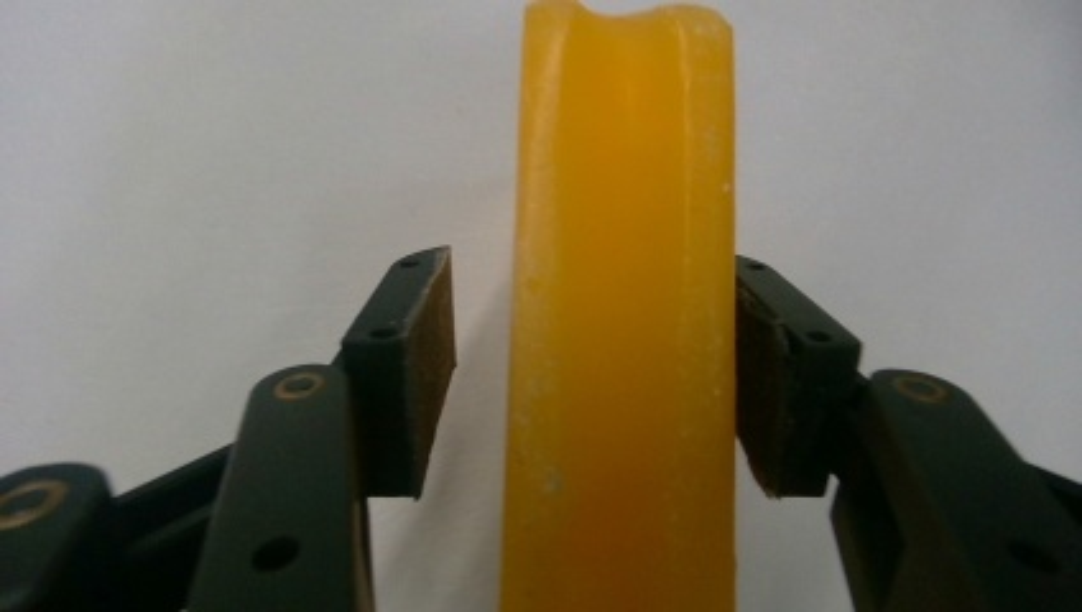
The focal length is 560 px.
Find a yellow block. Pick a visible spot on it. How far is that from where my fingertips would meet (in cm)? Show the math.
Where the fingertips would meet: at (590, 316), depth ≈ 11.2 cm
Yellow block: at (618, 511), depth ≈ 6.8 cm
Ahead = object depth − fingertip depth = 6.8 − 11.2 = -4.4 cm
Right of the fingertips ≈ 0.0 cm
Down from the fingertips ≈ 2.3 cm
Distance = √(ahead² + right² + down²) = √((-4.4)² + 0.0² + 2.3²) = 5.0 cm
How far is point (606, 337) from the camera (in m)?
0.071
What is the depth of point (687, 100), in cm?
7.5
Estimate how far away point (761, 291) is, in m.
0.087
